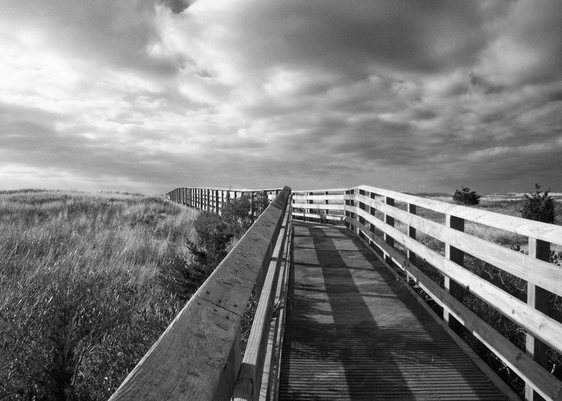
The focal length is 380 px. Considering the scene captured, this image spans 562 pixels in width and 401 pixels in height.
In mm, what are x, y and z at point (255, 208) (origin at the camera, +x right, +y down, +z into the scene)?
(-774, 261, 11867)

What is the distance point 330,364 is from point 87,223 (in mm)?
11023

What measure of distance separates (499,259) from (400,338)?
1499 mm

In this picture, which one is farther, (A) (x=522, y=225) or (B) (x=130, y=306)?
(B) (x=130, y=306)

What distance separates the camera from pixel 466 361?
3652 millimetres

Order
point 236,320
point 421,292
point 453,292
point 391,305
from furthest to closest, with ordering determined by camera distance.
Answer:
point 421,292, point 391,305, point 453,292, point 236,320

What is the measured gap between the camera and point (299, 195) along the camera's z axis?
18281 millimetres

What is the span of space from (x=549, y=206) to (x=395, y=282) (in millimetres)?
12061

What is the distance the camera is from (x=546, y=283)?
252 centimetres

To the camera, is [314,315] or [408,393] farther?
[314,315]

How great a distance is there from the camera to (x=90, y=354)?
12.1ft

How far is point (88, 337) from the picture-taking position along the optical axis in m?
4.23

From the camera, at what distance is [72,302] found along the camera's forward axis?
4191 mm

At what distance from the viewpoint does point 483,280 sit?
11.5 ft

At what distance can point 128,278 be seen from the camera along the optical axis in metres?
6.95

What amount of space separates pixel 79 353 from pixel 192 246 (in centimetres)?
334

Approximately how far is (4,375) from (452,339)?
4.18 meters

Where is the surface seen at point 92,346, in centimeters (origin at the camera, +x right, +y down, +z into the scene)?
(-203, 157, 412)

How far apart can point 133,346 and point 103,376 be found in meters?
0.34

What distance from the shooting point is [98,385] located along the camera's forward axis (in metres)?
3.18

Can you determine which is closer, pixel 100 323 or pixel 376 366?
pixel 376 366

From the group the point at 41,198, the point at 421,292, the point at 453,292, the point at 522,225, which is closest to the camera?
the point at 522,225

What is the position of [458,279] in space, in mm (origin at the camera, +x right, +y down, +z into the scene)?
(1832, 816, 3957)
